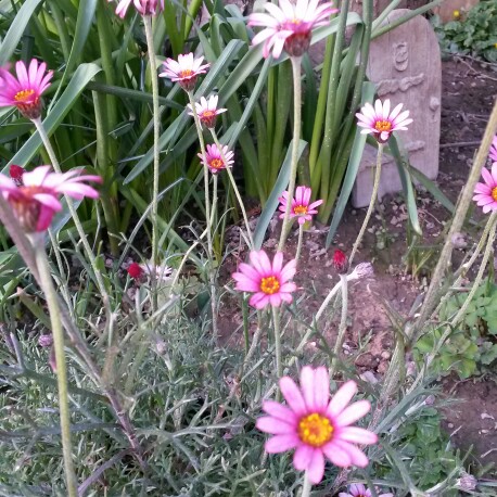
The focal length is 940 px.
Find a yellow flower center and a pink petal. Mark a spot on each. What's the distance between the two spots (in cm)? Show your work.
Yellow flower center: pixel (315, 430), depth ≈ 41.9 cm
Pink petal: pixel (293, 396), depth ≈ 41.6 cm
Gap in the image plane ≈ 1.8 cm
Depth gap = 41.9 − 41.6 = 0.3 cm
Straight-line distance = √(gap in the image plane² + depth gap²) = √(1.8² + 0.3²) = 1.8 cm
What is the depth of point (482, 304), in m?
0.807
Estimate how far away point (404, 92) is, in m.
1.007
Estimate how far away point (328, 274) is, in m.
0.920
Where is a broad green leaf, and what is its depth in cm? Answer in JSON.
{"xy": [349, 168], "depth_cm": 85.8}
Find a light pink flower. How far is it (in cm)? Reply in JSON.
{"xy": [317, 423], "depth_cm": 42.1}
